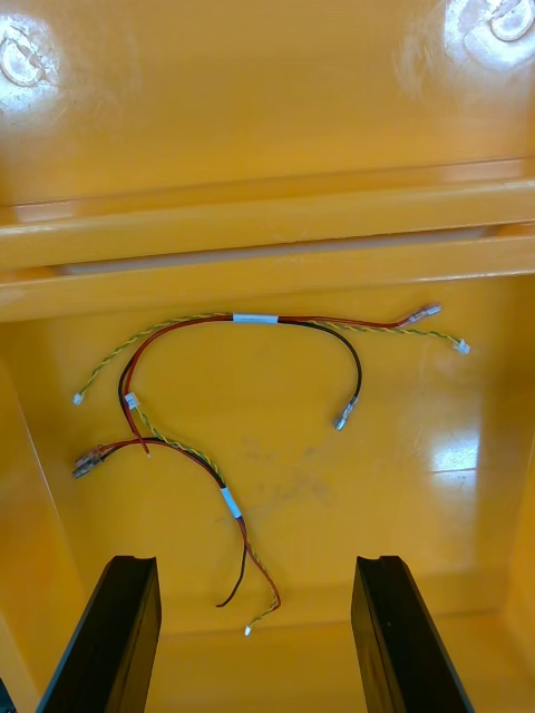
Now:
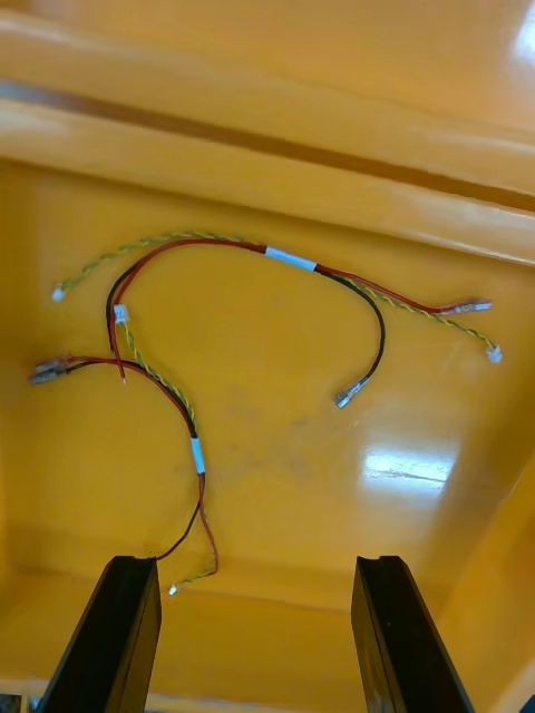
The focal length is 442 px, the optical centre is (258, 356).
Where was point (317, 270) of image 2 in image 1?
[280, 321]
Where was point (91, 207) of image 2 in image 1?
[86, 323]
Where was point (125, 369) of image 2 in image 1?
[147, 445]
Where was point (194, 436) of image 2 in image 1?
[222, 486]
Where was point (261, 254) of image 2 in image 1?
[230, 321]
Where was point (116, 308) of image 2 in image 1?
[127, 397]
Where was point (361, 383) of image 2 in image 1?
[352, 403]
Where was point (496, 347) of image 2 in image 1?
[460, 340]
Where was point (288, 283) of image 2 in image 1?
[260, 338]
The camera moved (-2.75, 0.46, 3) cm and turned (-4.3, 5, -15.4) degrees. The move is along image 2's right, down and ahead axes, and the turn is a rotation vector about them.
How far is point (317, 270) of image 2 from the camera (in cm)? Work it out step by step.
Match in image 1: (280, 321)
Lens distortion: small
With the camera's turn undone = (280, 321) rotated by (4.3, -5, 15.4) degrees = (255, 290)
Disparity in x = 255 - 317 = -62 px
Pixels from centre = 255 - 258 = -3 px
Depth = (focal length * move right - pixels from centre * move ahead) / disparity = (442 * (-2.75) - (-3) * 3) / (-62) = (-1215.5 - (-9)) / (-62) = -1206.5 / (-62) = 19.5 cm
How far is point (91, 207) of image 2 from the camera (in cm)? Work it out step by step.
Match in image 1: (86, 323)
Lens distortion: small
With the camera's turn undone = (86, 323) rotated by (4.3, -5, 15.4) degrees = (58, 236)
Disparity in x = 58 - 91 = -33 px
Pixels from centre = 58 - 258 = -200 px
Depth = (focal length * move right - pixels from centre * move ahead) / disparity = (442 * (-2.75) - (-200) * 3) / (-33) = (-1215.5 - (-600)) / (-33) = -615.5 / (-33) = 18.7 cm
